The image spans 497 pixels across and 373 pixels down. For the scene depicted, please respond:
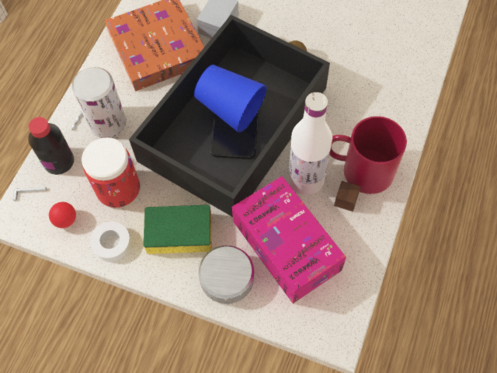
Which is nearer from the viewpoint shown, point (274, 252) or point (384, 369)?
point (274, 252)

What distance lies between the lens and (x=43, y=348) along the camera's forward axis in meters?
1.934

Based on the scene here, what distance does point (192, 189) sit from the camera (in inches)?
42.62

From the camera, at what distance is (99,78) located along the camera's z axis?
1057 mm

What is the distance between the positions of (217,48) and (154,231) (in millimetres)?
356

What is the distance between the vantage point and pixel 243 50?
1.224 m

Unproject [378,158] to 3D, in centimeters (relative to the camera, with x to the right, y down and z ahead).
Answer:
(21.9, -4.8, 111.7)

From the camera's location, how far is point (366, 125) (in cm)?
105.1

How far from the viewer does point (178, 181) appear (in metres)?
1.088

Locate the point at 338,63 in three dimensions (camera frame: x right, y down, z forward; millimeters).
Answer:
(164, -225, 1211)

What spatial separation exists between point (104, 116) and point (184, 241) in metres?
0.250

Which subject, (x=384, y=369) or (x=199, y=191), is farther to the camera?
(x=384, y=369)

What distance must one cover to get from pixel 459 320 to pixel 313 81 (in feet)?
3.740

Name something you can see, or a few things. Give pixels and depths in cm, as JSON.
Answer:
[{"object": "hex key", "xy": [26, 189], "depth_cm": 110.0}, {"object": "can", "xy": [99, 102], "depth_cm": 105.0}]

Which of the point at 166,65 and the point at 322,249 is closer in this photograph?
the point at 322,249

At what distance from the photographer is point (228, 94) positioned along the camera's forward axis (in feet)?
3.514

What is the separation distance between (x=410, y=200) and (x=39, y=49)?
142.7cm

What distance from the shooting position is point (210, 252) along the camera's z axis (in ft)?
3.326
